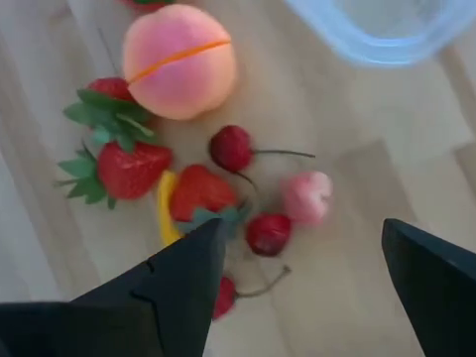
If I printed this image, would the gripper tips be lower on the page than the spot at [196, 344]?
no
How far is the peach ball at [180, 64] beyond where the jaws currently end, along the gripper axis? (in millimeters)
50 mm
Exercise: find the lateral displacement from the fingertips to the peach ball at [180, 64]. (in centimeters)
left by 5.4 cm
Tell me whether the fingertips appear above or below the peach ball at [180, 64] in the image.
below
